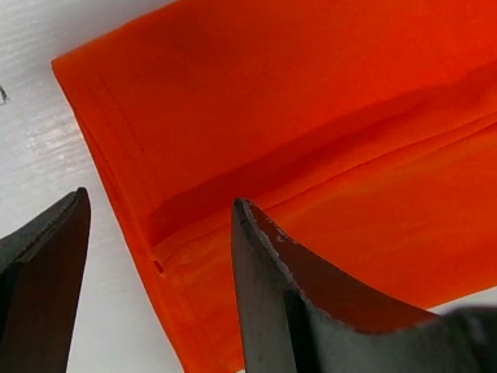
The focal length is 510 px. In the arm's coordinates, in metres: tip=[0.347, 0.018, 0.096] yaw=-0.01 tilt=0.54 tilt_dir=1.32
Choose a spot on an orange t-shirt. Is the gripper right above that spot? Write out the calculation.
Orange t-shirt: pixel (387, 85)
Spot straight below the gripper: (143, 124)
Offset right in the picture ~ 0.113 m
Offset up in the picture ~ 0.014 m
Picture right, in the arm's axes = (cos(yaw), sin(yaw)) = (cos(-0.01), sin(-0.01)) = (1.000, -0.010)
Picture up, in the arm's axes = (-sin(yaw), cos(yaw)) = (0.010, 1.000)
Move = offset right * picture right + offset up * picture up = 0.113 * (1.000, -0.010) + 0.014 * (0.010, 1.000) = (0.113, 0.013) m
Goal = tip + move = (0.347, 0.018) + (0.113, 0.013) = (0.460, 0.031) m
Length of the move = sqrt(0.113**2 + 0.013**2) = 0.114 m
Lined up (within 0.02 m)? 0.114 >= 0.02, so no
